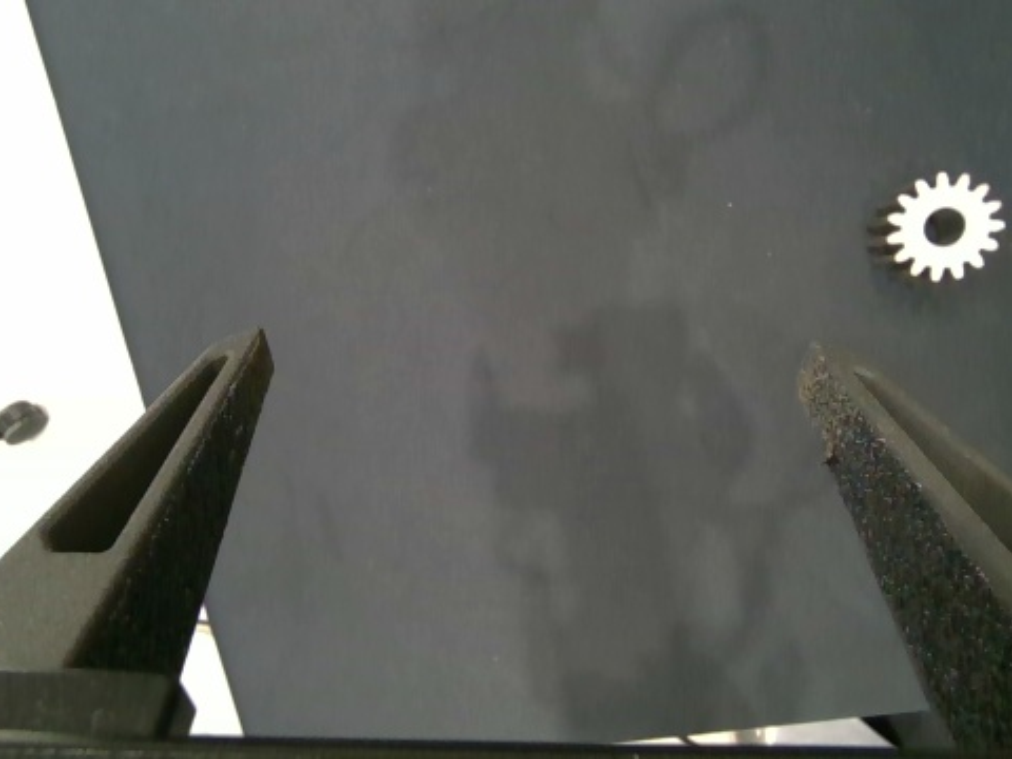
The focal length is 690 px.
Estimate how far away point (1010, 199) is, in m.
0.285
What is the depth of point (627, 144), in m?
0.314
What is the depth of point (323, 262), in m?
0.350
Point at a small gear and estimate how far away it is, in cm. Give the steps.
Location: (945, 211)
Edge pixels: (907, 194), (984, 260)
Span in the image = √((984 - 907)² + (260 - 194)²) = 101 px
Real span ≈ 4.0 cm
Depth = focal length · real span / span in the image = 690 · 4.0 / 101 = 27.3 cm
